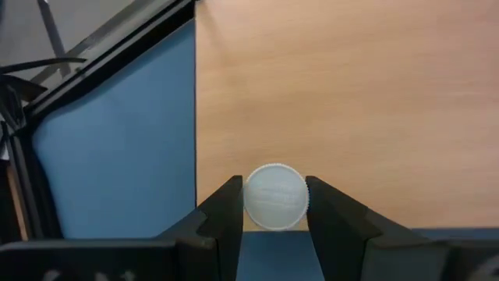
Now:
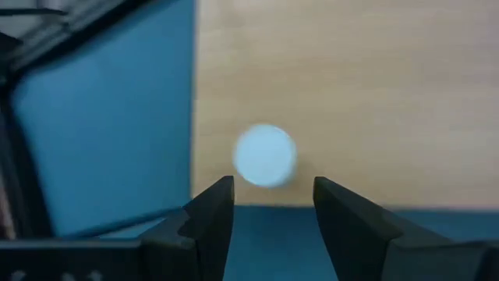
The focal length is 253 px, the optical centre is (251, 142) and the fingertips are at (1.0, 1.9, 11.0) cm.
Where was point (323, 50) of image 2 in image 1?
[315, 85]
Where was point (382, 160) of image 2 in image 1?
[381, 185]
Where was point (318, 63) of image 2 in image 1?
[312, 97]
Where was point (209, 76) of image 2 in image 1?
[207, 113]
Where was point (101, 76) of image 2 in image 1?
[111, 114]
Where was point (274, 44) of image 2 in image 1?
[267, 81]
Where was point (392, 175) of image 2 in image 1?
[392, 199]
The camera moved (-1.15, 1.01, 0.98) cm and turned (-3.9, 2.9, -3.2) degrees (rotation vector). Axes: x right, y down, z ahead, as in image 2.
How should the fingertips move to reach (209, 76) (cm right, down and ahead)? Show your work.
Same point in image 1: (207, 113)
Lens distortion: small
Without the rotation = (207, 113) rotated by (3.9, -2.9, 3.2) degrees = (195, 92)
Parallax in y = 92 - 76 = 16 px
Pixels from centre = 92 - 142 = -50 px
Depth = (focal length * move down - pixels from centre * move ahead) / parallax = (253 * 1.01 - (-50) * 0.98) / 16 = (255.53 - (-49)) / 16 = 304.53 / 16 = 19.0 cm
Right of the camera = (x - centre x) * depth / focal length = (209 - 251) * 19.0 / 253 = -3.2 cm
Down from the camera = (y - centre y) * depth / focal length = (76 - 142) * 19.0 / 253 = -5.0 cm
From the fingertips = (right, down, depth) - fingertips = (-3.2, -5.0, 19.0) - (1.0, 1.9, 11.0) = (-4.2, -6.9, 8.0) cm
Between the fingers? no
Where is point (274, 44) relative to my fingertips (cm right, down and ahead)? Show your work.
Same point in image 1: (267, 81)
Lens distortion: small
Without the rotation = (267, 81) rotated by (3.9, -2.9, 3.2) degrees = (258, 63)
Parallax in y = 63 - 44 = 19 px
Pixels from centre = 63 - 142 = -79 px
Depth = (focal length * move down - pixels from centre * move ahead) / parallax = (253 * 1.01 - (-79) * 0.98) / 19 = (255.53 - (-77.42)) / 19 = 332.95 / 19 = 17.5 cm
Right of the camera ~ 1.5 cm
Down from the camera ~ -6.9 cm
From the fingertips = (right, down, depth) - fingertips = (1.5, -6.9, 17.5) - (1.0, 1.9, 11.0) = (0.5, -8.8, 6.5) cm
Between the fingers? no
